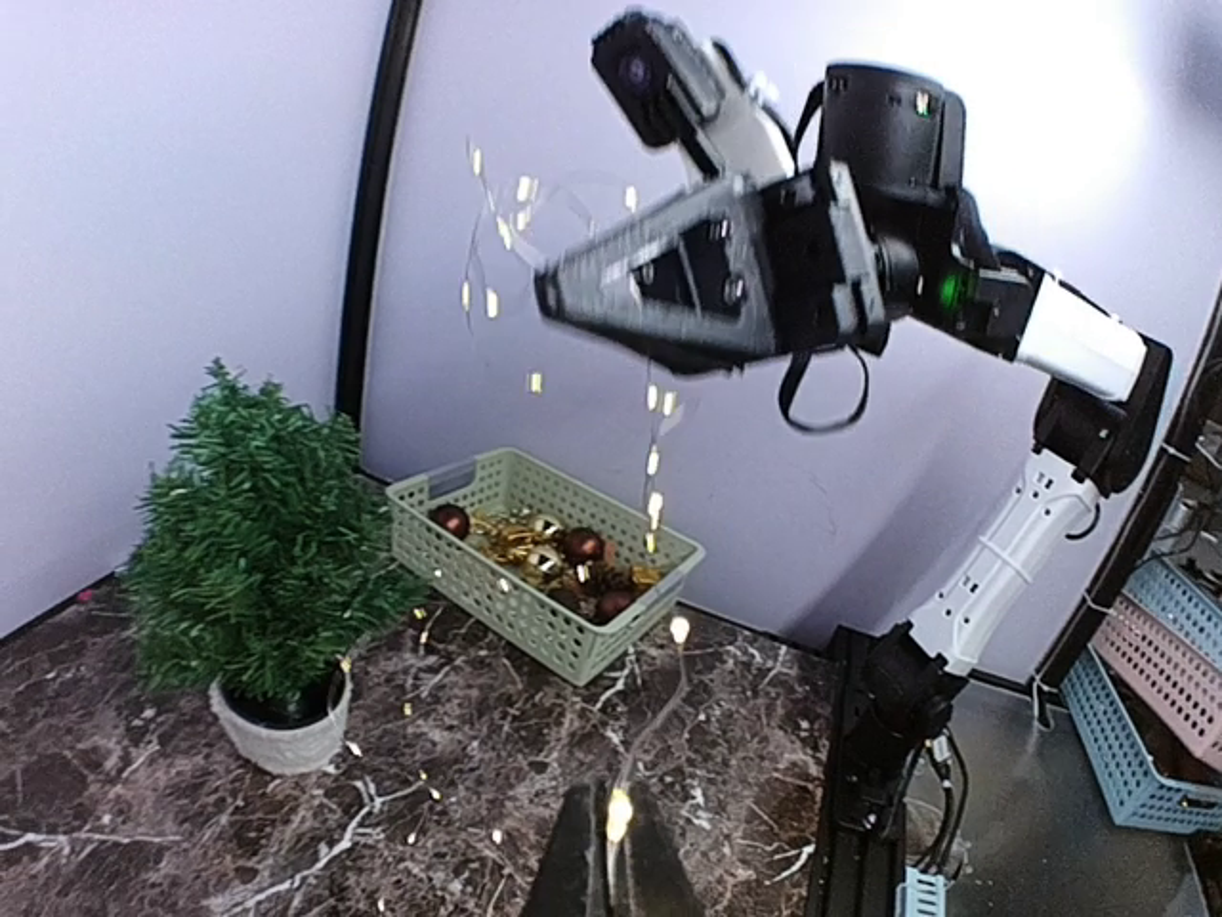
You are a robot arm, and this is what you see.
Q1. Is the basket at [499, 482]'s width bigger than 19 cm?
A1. Yes

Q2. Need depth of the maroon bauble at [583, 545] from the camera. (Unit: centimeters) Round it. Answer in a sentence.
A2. Seen from the camera, the maroon bauble at [583, 545] lies at a depth of 74 cm.

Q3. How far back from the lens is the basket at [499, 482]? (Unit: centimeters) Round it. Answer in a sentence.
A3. From where the picture was taken, the basket at [499, 482] is about 82 cm away.

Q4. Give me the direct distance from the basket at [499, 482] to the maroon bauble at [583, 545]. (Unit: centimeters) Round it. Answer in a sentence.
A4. The straight-line distance between the basket at [499, 482] and the maroon bauble at [583, 545] is 15 cm.

